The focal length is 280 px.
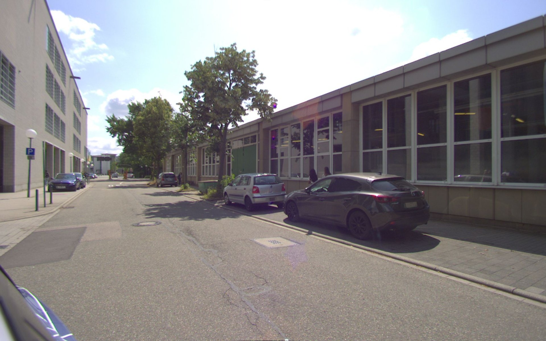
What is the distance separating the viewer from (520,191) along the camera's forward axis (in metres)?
6.99

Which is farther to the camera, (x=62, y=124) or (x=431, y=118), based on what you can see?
(x=62, y=124)

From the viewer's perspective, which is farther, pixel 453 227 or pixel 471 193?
pixel 471 193

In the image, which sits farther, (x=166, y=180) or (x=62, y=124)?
(x=62, y=124)

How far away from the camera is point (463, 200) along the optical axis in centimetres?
806

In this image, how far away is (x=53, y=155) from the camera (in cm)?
3901

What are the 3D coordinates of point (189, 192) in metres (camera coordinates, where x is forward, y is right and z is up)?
(22.33, -6.20, -1.74)

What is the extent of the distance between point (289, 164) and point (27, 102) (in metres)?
23.9

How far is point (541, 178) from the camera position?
7.69 meters

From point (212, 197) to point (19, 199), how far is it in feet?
33.9

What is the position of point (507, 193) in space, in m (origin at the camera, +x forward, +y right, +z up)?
(7.20, 6.07, -0.59)

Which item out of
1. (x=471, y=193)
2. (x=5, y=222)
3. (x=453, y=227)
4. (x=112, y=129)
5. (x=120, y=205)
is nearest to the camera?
(x=453, y=227)

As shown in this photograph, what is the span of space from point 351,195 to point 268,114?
876 centimetres

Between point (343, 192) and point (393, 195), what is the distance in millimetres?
1141

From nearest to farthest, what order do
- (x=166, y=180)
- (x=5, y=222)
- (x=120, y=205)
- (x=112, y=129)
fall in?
(x=5, y=222) < (x=120, y=205) < (x=166, y=180) < (x=112, y=129)

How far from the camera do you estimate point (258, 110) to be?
14.6 m

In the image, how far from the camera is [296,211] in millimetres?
8376

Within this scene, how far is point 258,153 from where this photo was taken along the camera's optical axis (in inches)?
780

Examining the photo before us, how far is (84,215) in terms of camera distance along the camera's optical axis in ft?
33.8

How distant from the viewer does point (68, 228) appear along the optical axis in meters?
7.69

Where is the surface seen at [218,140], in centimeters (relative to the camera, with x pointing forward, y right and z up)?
(1730, -305, 174)

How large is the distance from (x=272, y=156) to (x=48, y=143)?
29733 millimetres

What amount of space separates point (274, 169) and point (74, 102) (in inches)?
2232
